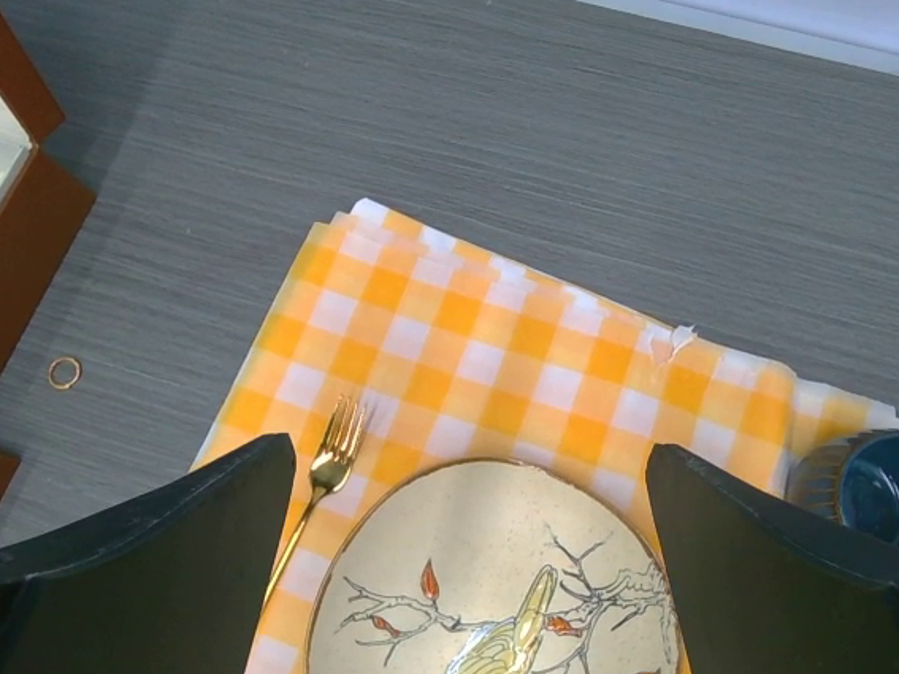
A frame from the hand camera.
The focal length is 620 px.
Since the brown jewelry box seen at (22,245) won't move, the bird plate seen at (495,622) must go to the left in the image to meet it.
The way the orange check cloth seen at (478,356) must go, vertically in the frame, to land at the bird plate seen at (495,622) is down.
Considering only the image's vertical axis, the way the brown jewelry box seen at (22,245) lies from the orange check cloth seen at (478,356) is up.
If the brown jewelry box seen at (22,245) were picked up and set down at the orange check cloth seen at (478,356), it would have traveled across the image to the right.
